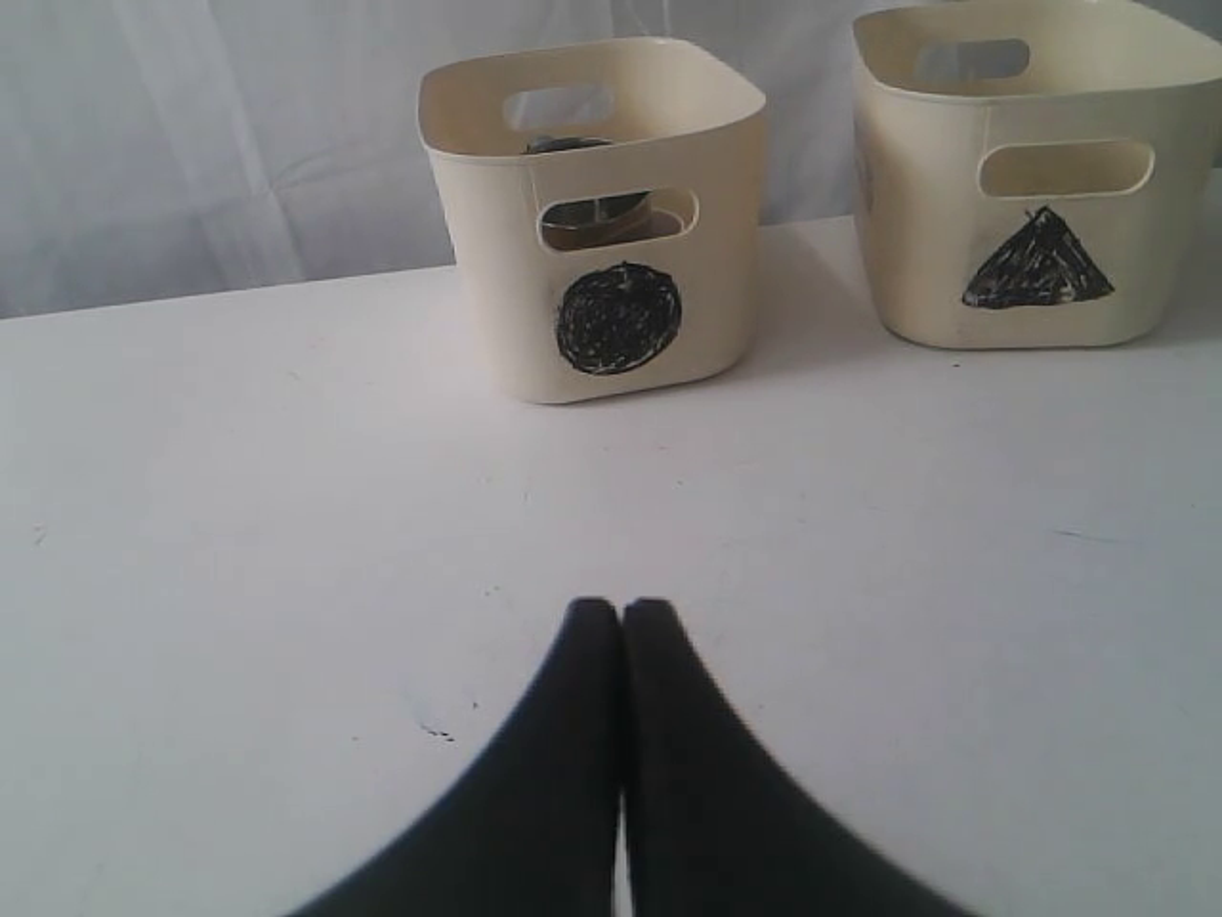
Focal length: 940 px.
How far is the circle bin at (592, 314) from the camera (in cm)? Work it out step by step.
Actual size ~ 15.8 cm
Edge pixels: (452, 240), (759, 197)
Apparent size = sqrt((759 - 452)**2 + (240 - 197)**2) = 310 px
Depth = focal length * actual size / apparent size = 940 * 15.8 / 310 = 47.9 cm
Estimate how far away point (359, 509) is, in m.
0.462
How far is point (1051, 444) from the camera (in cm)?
45.6
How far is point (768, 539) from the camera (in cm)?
41.3
